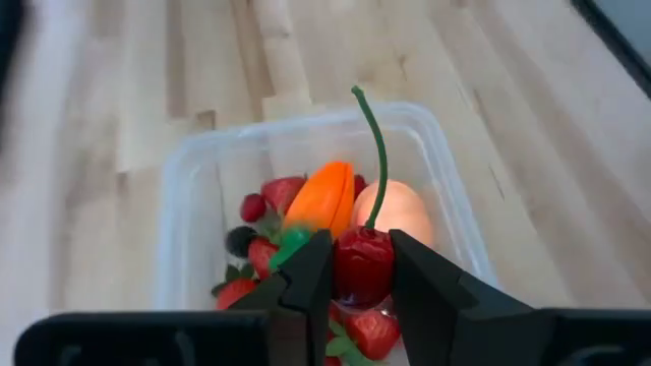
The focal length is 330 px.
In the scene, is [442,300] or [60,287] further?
[60,287]

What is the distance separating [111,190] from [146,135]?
0.171ft

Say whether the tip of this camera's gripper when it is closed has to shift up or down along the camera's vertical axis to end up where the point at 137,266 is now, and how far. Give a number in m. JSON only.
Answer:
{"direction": "down", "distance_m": 0.037}

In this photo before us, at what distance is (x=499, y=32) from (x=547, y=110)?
0.089 meters

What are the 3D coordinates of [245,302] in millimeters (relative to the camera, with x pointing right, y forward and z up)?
(-15, 61, -22)

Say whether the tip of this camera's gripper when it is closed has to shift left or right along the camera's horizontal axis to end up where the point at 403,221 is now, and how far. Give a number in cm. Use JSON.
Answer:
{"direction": "right", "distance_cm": 2.7}

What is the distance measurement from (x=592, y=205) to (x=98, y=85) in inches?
16.18

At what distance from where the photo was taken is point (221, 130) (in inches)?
10.56

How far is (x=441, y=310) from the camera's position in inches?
2.52

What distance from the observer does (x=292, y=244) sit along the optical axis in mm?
134

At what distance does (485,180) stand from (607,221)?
3.12 inches

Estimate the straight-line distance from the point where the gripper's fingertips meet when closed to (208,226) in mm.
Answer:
160

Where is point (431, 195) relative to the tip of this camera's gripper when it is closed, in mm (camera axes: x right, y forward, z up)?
(63, 122, 13)

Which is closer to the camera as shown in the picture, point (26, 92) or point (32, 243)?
point (32, 243)

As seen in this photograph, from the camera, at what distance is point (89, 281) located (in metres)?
0.227

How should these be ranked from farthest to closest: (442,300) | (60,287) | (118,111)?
1. (118,111)
2. (60,287)
3. (442,300)

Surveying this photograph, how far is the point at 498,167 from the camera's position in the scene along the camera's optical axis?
0.235 m

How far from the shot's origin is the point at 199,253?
22.9 centimetres

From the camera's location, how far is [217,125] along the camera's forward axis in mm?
270

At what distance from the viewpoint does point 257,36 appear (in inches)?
12.17

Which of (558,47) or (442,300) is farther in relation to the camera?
(558,47)

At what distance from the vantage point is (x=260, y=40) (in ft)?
1.005

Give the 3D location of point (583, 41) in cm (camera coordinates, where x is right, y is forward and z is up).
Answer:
(21.9, 28.0, 12.5)

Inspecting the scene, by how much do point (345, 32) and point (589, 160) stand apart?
0.222 m

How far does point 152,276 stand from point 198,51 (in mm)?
205

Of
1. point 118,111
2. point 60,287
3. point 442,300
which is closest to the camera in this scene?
point 442,300

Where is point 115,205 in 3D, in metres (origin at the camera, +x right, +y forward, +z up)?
(-0.162, 0.249, -0.015)
